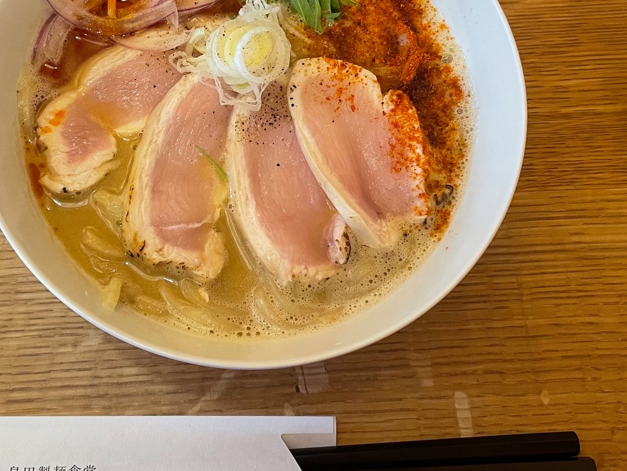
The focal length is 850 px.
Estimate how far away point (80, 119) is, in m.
0.322
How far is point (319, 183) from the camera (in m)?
0.323
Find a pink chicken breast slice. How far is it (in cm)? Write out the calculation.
Location: (280, 197)
Opposite edges: (245, 108), (311, 280)
Apparent size = sqrt((311 - 245)**2 + (280 - 108)**2) = 184 px
Real size ~ 6.9 cm
Depth = focal length * real size / apparent size = 850 * 6.9 / 184 = 31.9 cm
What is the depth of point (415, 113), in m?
0.325
